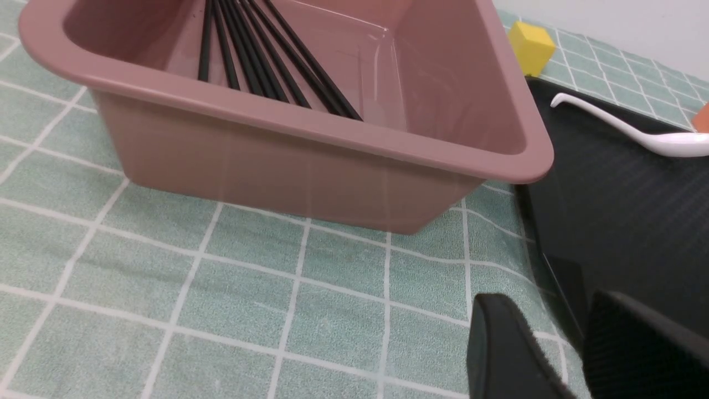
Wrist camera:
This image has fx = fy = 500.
[request] Tell me the distance between the camera and the surface at (222, 128). (in cm)
[reply] 20.2 cm
[request] Report the depth value at the surface at (349, 178). (in cm)
[reply] 23.2 cm
[request] Could you tell me how far apart the surface at (402, 242) and the surface at (349, 178) really are? (in cm)
[reply] 6.7 cm
[request] Using depth, how far is the surface at (222, 128) from the surface at (537, 146)? (in cm)
[reply] 13.9 cm
